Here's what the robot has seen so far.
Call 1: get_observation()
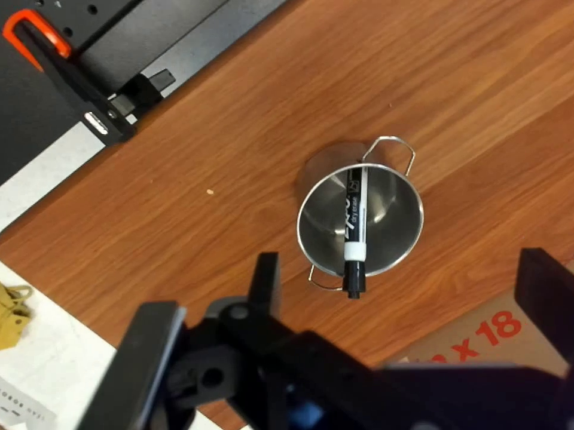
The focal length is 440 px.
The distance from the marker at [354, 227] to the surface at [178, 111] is 16.5cm.
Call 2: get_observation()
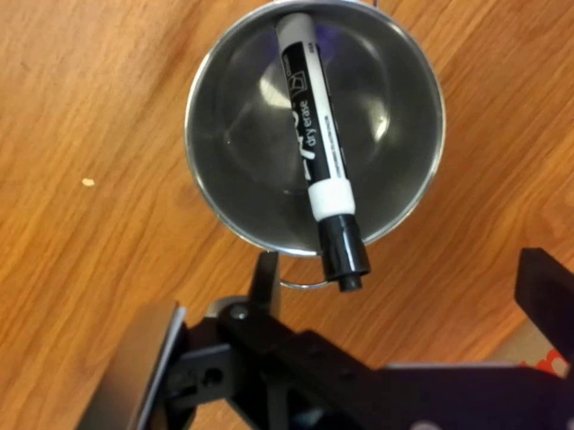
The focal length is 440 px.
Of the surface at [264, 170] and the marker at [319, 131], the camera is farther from the surface at [264, 170].
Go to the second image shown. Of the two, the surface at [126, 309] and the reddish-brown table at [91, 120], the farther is the surface at [126, 309].
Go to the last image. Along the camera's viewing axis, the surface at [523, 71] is 21.5cm out.
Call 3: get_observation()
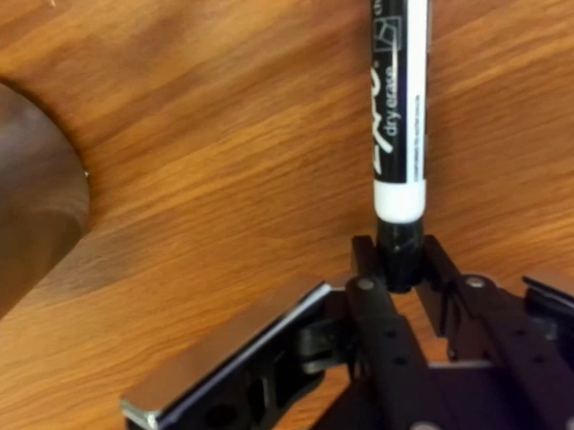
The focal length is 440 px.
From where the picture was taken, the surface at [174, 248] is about 20.6cm away.
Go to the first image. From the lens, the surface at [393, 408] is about 7.3cm away.
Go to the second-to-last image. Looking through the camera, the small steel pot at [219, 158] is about 20.0cm away.
